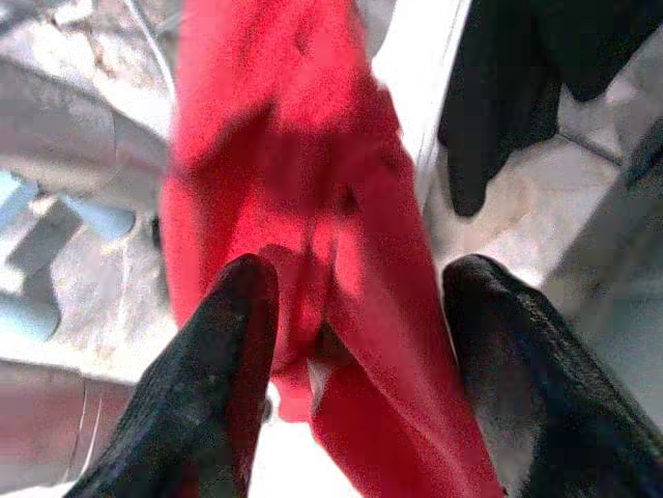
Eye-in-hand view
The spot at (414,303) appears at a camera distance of 0.085 m.
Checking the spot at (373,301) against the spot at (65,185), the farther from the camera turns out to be the spot at (65,185).
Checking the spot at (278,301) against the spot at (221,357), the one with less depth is the spot at (221,357).
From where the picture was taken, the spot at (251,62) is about 0.086 m away.
